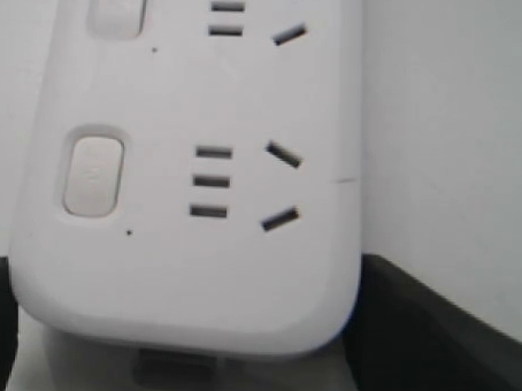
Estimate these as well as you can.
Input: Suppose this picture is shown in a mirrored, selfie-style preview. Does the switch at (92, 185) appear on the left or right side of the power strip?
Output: Right.
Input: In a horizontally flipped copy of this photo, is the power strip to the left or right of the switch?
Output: Left.
